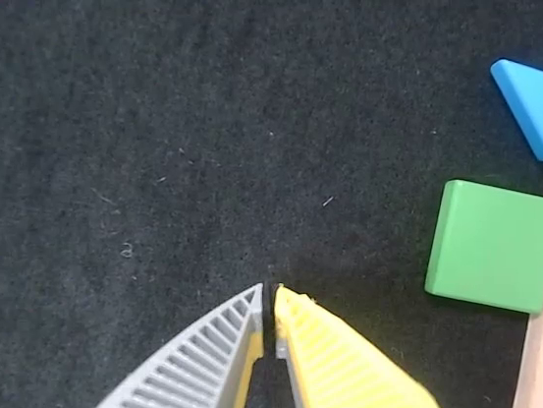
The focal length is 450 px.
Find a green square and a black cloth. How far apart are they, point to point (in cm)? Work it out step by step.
Green square: at (495, 240), depth ≈ 13.6 cm
Black cloth: at (191, 152), depth ≈ 14.2 cm
Offset in the image plane ≈ 9.7 cm
Depth offset = 14.2 - 13.6 = 0.6 cm
Distance = sqrt(offset in the image plane^2 + depth offset^2) = sqrt(9.7^2 + 0.6^2) = 9.7 cm
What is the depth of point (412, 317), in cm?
14.4
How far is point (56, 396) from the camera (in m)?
0.14
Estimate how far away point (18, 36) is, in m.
0.14
